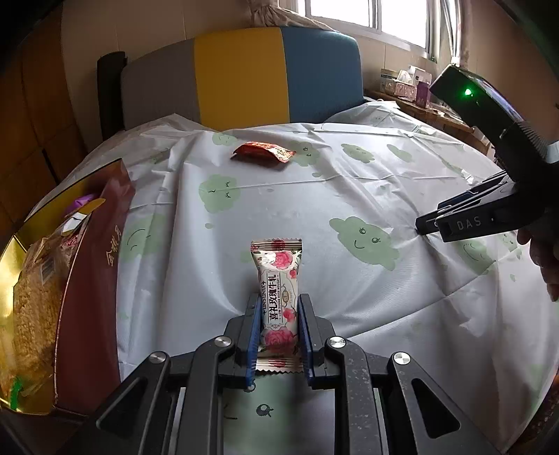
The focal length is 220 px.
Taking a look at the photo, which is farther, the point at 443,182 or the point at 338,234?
the point at 443,182

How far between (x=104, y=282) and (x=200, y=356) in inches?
4.30

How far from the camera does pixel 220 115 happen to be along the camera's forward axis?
2.465 ft

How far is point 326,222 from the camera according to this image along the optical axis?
179 millimetres

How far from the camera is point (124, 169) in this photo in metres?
0.199

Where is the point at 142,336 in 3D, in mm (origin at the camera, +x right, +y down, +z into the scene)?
(-90, 61, 112)

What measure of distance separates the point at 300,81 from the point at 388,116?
0.391 meters

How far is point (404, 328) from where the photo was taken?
11.0 centimetres

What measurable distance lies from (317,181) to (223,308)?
6.53 inches

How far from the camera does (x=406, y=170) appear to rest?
261mm

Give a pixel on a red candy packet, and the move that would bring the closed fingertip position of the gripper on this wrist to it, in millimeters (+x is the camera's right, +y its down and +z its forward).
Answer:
(263, 153), offset (-18, -149, 125)

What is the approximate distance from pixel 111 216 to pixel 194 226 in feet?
0.263

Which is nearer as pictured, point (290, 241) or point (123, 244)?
point (290, 241)

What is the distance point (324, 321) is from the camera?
93 millimetres

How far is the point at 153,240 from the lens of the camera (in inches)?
6.77

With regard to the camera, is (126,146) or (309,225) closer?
(309,225)

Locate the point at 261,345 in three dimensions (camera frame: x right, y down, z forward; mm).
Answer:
(-8, 51, 99)

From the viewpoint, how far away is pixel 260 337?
10.0 cm
